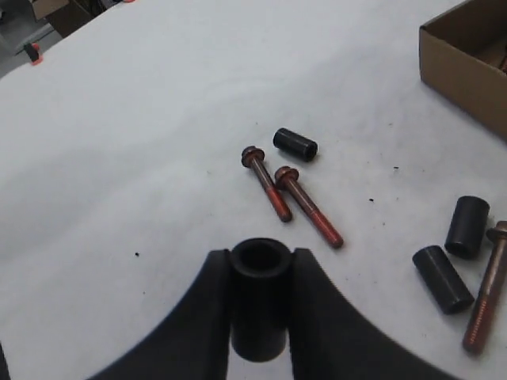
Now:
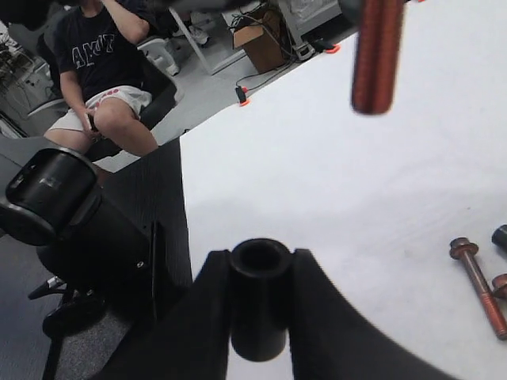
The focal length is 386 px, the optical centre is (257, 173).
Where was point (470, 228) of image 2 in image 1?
[258, 140]
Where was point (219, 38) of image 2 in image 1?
[18, 12]
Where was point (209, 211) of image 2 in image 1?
[2, 181]
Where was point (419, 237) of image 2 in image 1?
[219, 156]
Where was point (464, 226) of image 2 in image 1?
[254, 139]
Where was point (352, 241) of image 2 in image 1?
[161, 175]
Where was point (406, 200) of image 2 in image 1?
[207, 128]
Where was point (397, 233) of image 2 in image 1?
[200, 158]
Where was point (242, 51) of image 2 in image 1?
[49, 25]
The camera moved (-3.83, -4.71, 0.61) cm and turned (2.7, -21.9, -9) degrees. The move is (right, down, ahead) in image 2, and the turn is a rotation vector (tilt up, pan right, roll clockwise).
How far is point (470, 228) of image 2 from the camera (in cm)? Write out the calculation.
Same point in image 1: (258, 140)
Lens distortion: small
Corrected for the turn = (258, 140) rotated by (-2.7, 21.9, 9) degrees = (417, 169)
Parallax in y = 169 - 228 = -59 px
Pixels from centre = 169 - 173 = -4 px
Depth = (focal length * move down - pixels from centre * move ahead) / parallax = (386 * (-4.71) - (-4) * 0.61) / (-59) = (-1818.06 - (-2.44)) / (-59) = -1815.62 / (-59) = 30.8 cm
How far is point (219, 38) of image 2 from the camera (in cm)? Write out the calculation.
Same point in image 1: (18, 12)
Lens distortion: small
Corrected for the turn = (18, 12) rotated by (-2.7, 21.9, 9) degrees = (213, 32)
Parallax in x = 213 - 219 = -6 px, too small to triangulate
Depth: about 323.2 cm
